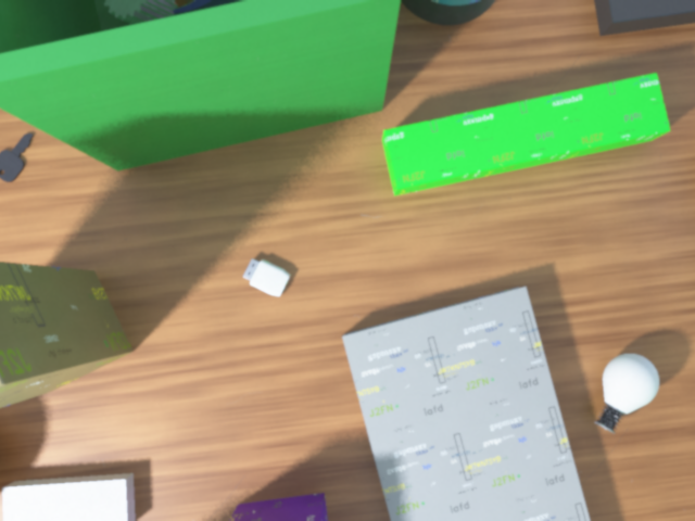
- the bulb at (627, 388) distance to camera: 20.4 inches
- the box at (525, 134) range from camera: 20.7 inches
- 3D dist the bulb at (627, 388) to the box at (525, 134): 7.6 inches
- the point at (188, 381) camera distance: 21.9 inches
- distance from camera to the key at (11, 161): 22.1 inches
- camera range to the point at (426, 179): 20.7 inches
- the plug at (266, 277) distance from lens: 21.6 inches
